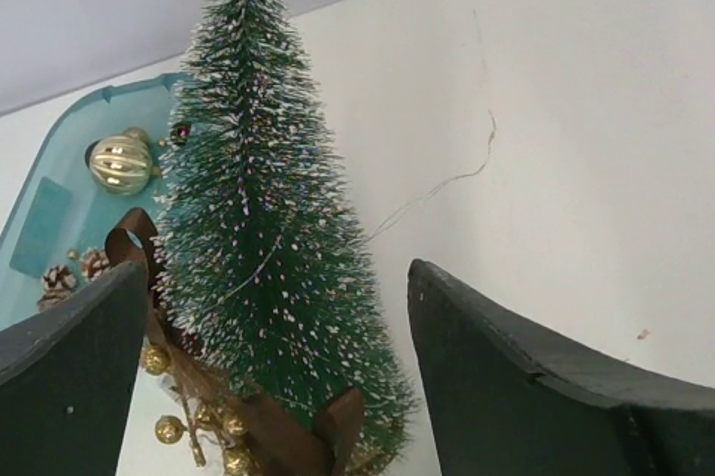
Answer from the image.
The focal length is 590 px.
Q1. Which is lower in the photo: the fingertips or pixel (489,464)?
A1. pixel (489,464)

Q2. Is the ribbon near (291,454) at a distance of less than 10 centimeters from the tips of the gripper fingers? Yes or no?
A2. no

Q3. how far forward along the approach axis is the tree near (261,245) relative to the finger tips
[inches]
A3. 1.9

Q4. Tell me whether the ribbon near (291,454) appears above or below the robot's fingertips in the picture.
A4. below

